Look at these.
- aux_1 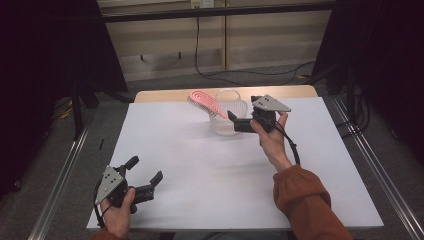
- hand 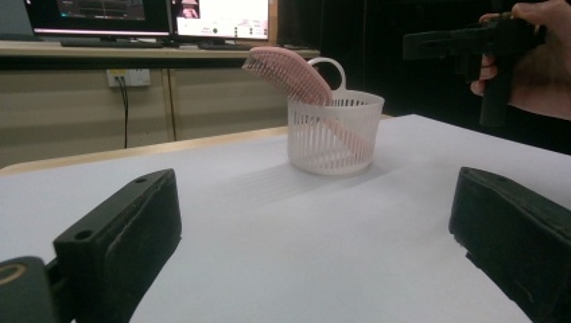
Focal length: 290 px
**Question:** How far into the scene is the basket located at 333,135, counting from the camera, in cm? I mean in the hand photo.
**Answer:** Close to 36 centimetres.

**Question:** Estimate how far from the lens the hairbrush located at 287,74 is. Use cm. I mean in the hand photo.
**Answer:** It's roughly 33 centimetres from the lens.

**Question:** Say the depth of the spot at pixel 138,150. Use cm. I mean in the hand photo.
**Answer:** Looks like 52 centimetres.

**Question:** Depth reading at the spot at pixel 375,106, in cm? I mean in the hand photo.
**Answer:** It's roughly 36 centimetres from the lens.

